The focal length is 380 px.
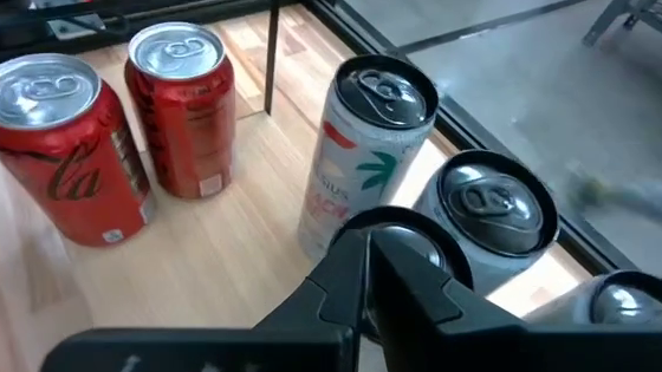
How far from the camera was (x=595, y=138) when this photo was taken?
6.219 ft

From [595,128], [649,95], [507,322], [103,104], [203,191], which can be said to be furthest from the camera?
[649,95]

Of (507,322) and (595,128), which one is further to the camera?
(595,128)

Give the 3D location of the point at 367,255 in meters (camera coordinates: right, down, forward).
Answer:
(0.008, 0.016, 0.090)

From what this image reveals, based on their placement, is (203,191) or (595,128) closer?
(203,191)

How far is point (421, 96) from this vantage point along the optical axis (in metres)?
0.195

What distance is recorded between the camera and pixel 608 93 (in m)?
2.159

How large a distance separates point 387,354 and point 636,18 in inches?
135.22

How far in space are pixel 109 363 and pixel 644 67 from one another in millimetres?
3213

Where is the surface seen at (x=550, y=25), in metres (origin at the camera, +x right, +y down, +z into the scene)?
(1.477, -1.082, 2.529)

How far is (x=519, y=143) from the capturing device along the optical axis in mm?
1780

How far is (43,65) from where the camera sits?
20.4cm

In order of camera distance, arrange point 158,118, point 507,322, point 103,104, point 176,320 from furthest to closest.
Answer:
point 176,320 → point 158,118 → point 103,104 → point 507,322

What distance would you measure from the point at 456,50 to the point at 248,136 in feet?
6.891

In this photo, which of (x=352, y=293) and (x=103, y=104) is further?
(x=103, y=104)

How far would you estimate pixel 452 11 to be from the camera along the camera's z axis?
2.412 m

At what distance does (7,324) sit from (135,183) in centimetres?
14.9

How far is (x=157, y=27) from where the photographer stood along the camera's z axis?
0.778ft

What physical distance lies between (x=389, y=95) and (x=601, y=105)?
2.418 m

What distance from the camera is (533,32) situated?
2.437 meters

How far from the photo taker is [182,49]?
232 mm

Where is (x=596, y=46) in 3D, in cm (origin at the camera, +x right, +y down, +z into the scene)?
(174.6, -91.7, 246.3)

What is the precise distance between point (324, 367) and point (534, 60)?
2.624 m
